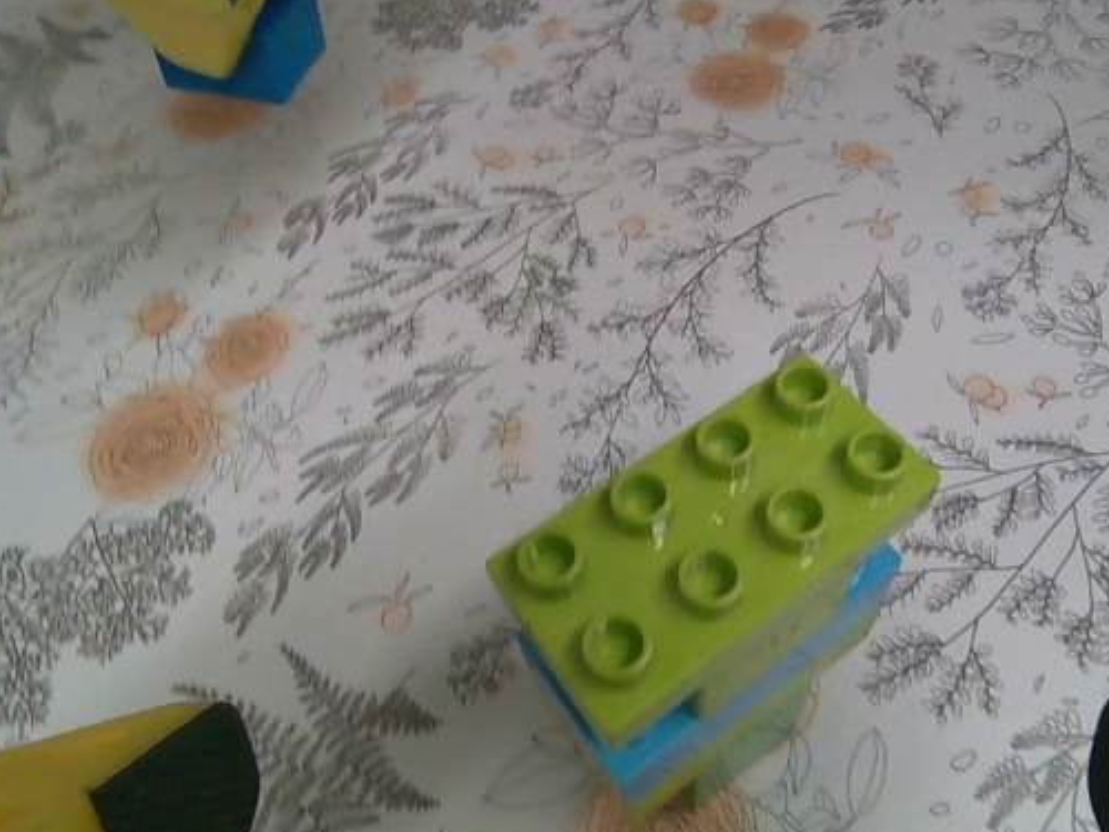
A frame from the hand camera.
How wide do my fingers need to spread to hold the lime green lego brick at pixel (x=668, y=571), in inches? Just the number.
1.2
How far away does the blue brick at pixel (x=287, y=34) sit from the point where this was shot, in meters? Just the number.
0.220
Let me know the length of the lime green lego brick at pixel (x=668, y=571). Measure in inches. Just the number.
2.5
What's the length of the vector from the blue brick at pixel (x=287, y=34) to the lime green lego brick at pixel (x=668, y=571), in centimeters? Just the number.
18.3
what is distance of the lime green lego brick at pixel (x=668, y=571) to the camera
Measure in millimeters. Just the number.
123
